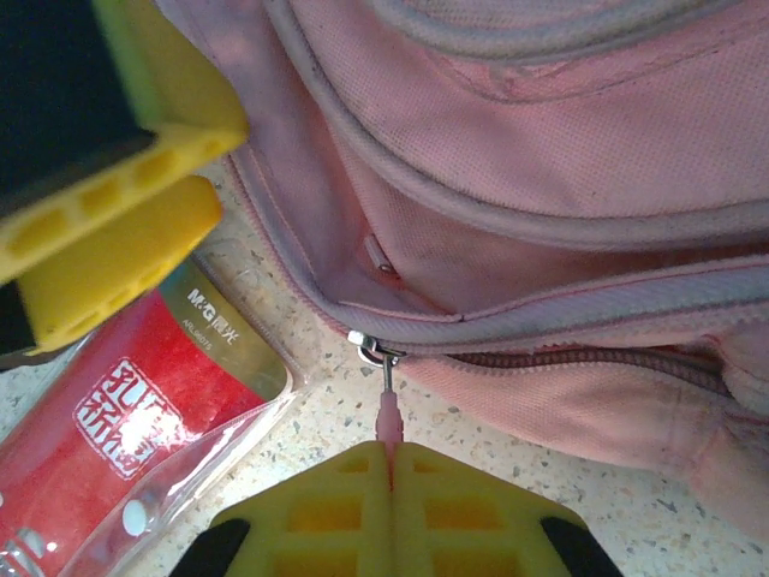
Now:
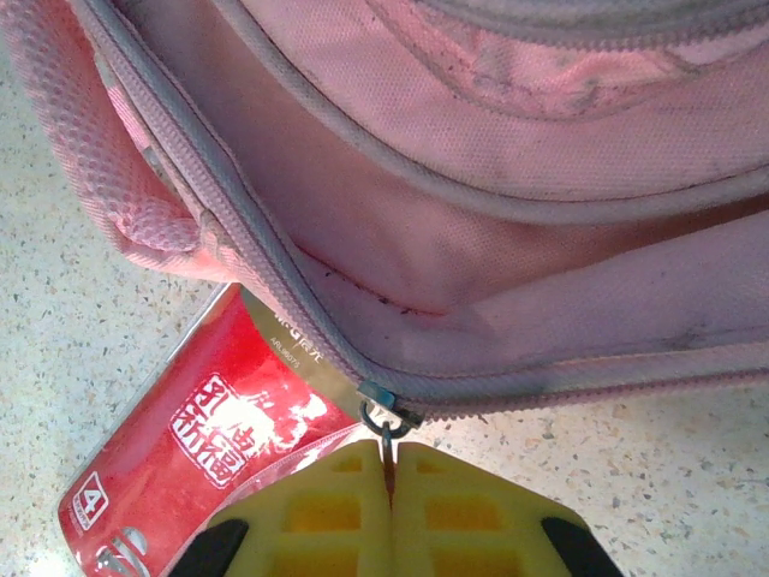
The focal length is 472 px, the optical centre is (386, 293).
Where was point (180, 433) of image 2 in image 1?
[85, 422]
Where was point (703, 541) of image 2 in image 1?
[589, 502]
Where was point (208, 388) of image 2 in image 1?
[117, 374]
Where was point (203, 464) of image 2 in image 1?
[109, 454]
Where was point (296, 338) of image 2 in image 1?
[209, 319]
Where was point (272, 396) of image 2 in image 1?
[183, 379]
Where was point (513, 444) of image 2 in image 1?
[418, 419]
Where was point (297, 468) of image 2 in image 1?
[207, 453]
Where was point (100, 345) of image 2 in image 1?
hidden
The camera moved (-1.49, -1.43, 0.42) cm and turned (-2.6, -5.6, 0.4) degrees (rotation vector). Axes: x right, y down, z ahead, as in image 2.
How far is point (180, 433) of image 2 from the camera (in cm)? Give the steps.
Same point in image 1: (85, 422)
Lens distortion: small
Corrected for the turn = (85, 422) rotated by (2.6, 5.6, -0.4) degrees = (150, 395)
Parallax in y = 395 − 433 = -38 px
Pixels from centre = 395 − 293 = 102 px
Depth = (focal length × move down − pixels from centre × move ahead) ÷ parallax = (472 × (-1.43) − 102 × 0.42) ÷ (-38) = (-674.96 − 42.84) ÷ (-38) = -717.8 ÷ (-38) = 18.9 cm
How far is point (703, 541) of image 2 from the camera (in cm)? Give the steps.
Same point in image 1: (589, 502)
Lens distortion: small
Corrected for the turn = (589, 502) rotated by (2.6, 5.6, -0.4) degrees = (643, 485)
Parallax in x = 643 − 703 = -60 px
Pixels from centre = 643 − 386 = 257 px
Depth = (focal length × move right − pixels from centre × move ahead) ÷ parallax = (472 × (-1.49) − 257 × 0.42) ÷ (-60) = (-703.28 − 107.94) ÷ (-60) = -811.22 ÷ (-60) = 13.5 cm
